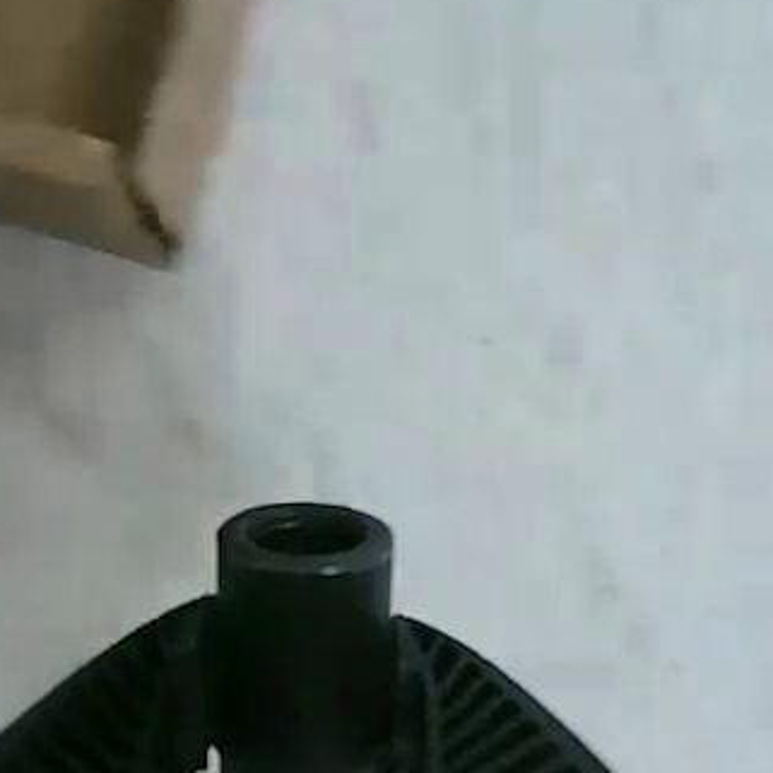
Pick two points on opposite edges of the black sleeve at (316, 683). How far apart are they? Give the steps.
Physical size ≈ 2.0 cm
Endpoints: (213, 683), (396, 683)
Apparent size = 396 - 213 = 183 px
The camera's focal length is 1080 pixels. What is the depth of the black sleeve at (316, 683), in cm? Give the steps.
Depth = focal length × physical size / apparent size = 1080 × 2.0 / 183 = 11.8 cm
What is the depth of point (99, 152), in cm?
12.1
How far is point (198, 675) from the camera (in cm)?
11.6
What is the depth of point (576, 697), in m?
0.17
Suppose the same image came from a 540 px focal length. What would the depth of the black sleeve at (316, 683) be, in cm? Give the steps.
Depth = focal length × physical size / apparent size = 540 × 2.0 / 183 = 5.9 cm
